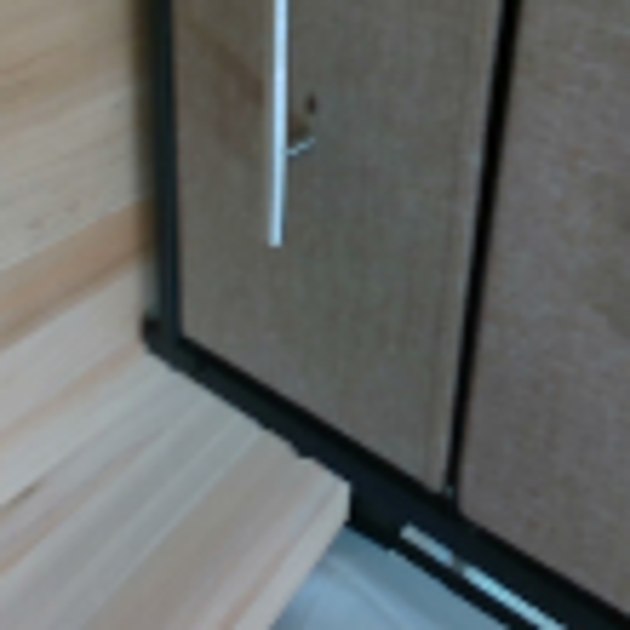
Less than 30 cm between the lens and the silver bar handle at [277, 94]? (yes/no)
No.
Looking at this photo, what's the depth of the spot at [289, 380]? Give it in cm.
Close to 45.1 cm.
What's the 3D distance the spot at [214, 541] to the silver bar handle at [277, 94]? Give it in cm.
Around 35.8 cm, point to point.
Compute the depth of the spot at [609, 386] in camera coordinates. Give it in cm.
Roughly 32.8 cm.
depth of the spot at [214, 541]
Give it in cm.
The camera is 64.1 cm from the spot at [214, 541].
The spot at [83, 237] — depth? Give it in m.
Roughly 0.447 m from the viewpoint.
